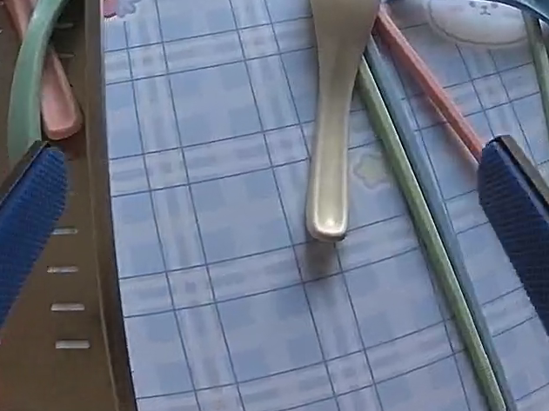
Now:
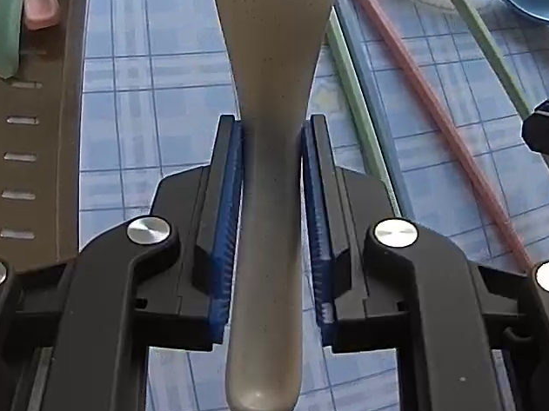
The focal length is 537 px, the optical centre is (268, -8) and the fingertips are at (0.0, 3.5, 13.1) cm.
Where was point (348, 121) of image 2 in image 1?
[395, 190]
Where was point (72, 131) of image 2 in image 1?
[108, 237]
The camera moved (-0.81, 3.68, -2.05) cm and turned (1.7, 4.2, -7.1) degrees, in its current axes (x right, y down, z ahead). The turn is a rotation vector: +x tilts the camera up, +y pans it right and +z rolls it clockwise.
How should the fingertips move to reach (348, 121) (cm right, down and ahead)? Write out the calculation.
In image 1: (395, 190)
Lens distortion: too large to triangulate
Estimated depth ~ 23.0 cm
Right of the camera ~ 3.5 cm
Down from the camera ~ 5.7 cm
Offset = (right, down, depth) - fingertips = (3.5, 5.7, 23.0) - (0.0, 3.5, 13.1) = (3.5, 2.2, 9.9) cm
If I closed now, would that point be between the fingertips? no
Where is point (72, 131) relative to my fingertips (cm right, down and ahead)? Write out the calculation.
In image 1: (108, 237)
Lens distortion: too large to triangulate
Estimated depth ~ 16.4 cm
Right of the camera ~ -6.4 cm
Down from the camera ~ 4.6 cm
Offset = (right, down, depth) - fingertips = (-6.4, 4.6, 16.4) - (0.0, 3.5, 13.1) = (-6.4, 1.1, 3.3) cm
If I closed now, would that point be between the fingertips? no
